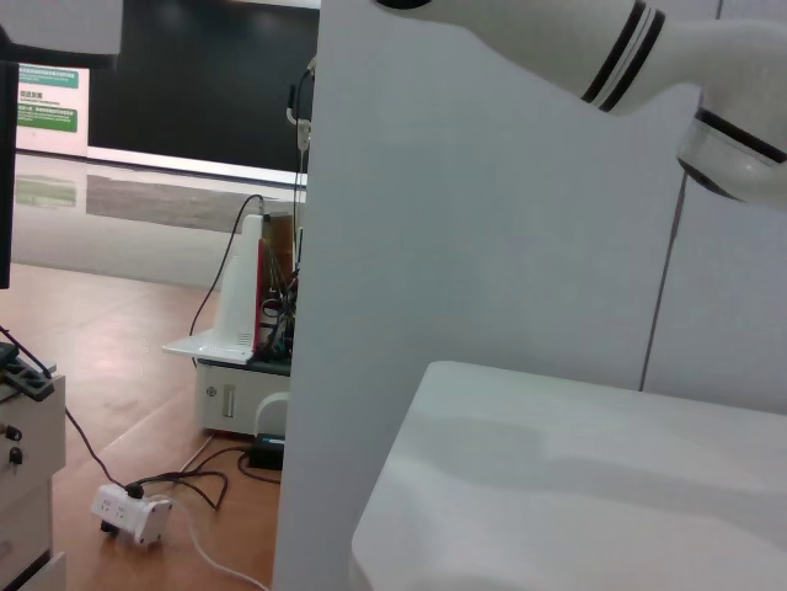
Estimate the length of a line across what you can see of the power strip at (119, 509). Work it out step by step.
Real span ~ 15.9 cm
Edges: (93, 501), (166, 525)
Span in the image = sqrt((166 - 93)**2 + (525 - 501)**2) = 77 px
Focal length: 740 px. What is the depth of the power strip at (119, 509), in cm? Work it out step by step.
Depth = focal length * real span / span in the image = 740 * 15.9 / 77 = 152.8 cm
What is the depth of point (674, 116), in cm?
70.4
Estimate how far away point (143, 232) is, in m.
4.261
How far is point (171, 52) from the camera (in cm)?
469.8
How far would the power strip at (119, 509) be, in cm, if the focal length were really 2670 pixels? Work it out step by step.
Depth = focal length * real span / span in the image = 2670 * 15.9 / 77 = 551.3 cm
